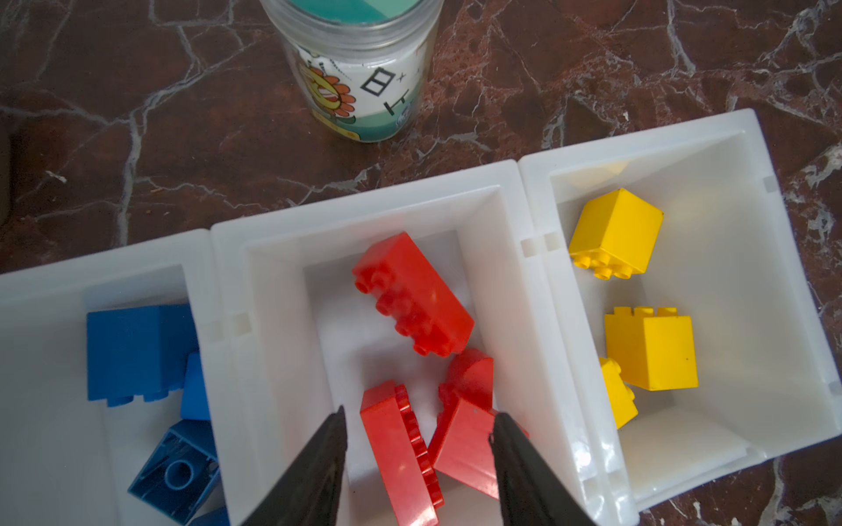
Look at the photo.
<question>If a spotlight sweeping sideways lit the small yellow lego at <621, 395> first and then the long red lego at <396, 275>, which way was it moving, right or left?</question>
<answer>left</answer>
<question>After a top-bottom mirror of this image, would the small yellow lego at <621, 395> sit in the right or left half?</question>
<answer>right</answer>
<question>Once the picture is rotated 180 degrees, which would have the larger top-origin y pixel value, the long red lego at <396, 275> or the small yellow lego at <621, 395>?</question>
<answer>the long red lego</answer>
